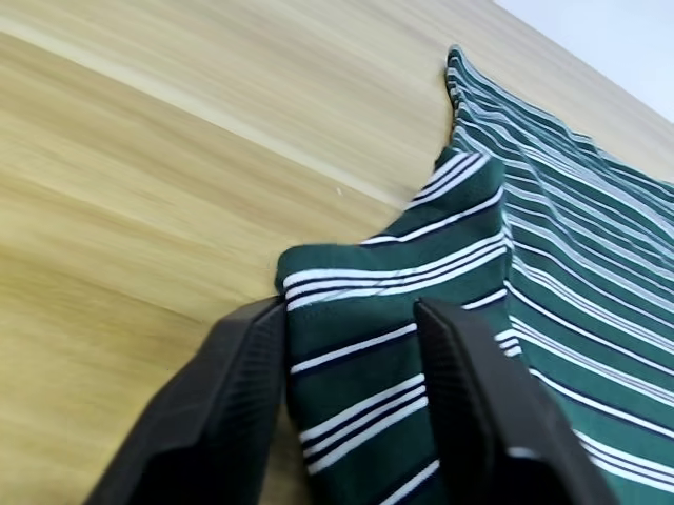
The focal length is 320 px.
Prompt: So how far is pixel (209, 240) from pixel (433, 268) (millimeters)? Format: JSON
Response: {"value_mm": 82}

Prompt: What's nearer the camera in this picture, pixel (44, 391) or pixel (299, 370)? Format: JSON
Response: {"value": "pixel (44, 391)"}

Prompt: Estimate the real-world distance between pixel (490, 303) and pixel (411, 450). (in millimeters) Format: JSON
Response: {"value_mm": 65}

